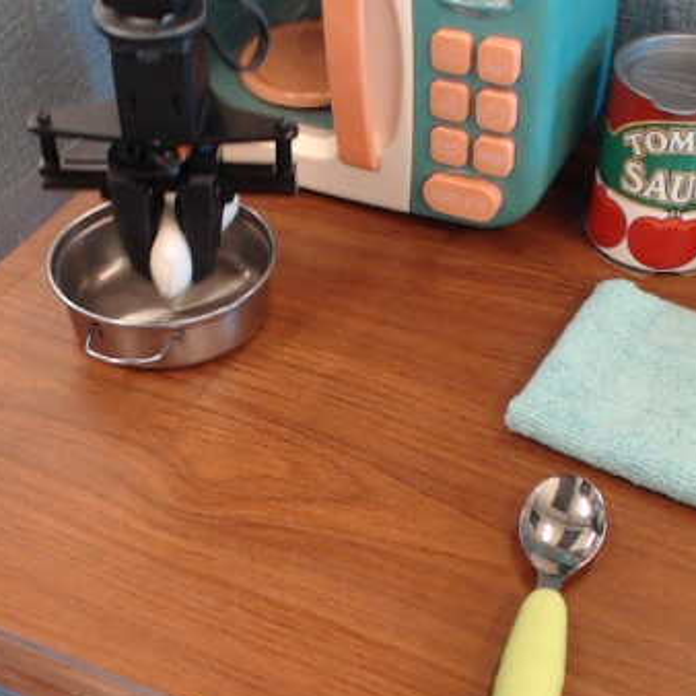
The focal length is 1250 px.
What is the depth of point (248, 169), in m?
0.494
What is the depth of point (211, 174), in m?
0.485
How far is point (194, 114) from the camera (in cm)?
46.7
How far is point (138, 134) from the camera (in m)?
0.472
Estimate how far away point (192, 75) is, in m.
0.456
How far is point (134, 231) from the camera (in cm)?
50.0
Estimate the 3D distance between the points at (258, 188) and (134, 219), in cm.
5.0
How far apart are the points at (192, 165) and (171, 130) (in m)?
0.026
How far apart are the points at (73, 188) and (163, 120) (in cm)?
5.3
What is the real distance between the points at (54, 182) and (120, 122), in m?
0.037
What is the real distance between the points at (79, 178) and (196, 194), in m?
0.048
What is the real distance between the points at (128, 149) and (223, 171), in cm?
3.8
